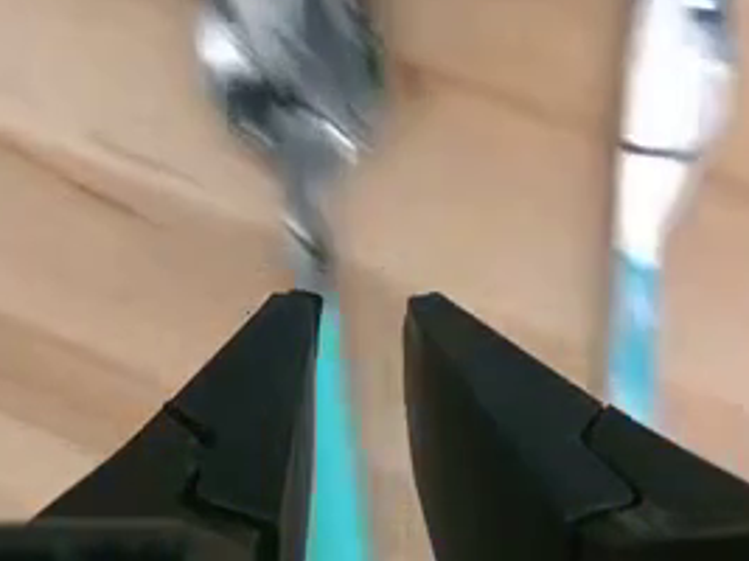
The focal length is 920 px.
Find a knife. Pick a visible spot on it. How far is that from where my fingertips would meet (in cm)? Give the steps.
Where the fingertips would meet: at (376, 346), depth: about 10.9 cm
Knife: at (666, 82), depth: about 17.8 cm
Forward = object depth - fingertip depth = 17.8 - 10.9 = 6.9 cm
Right of the fingertips: about 6.3 cm
Down from the fingertips: about -3.9 cm
Total distance = sqrt(forward^2 + right^2 + down^2) = sqrt(6.9^2 + 6.3^2 + (-3.9)^2) = 10.1 cm
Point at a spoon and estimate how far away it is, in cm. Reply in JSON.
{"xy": [290, 23], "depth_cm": 17.7}
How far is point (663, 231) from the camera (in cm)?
18.5
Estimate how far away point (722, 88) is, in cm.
17.6
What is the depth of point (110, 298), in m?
0.219
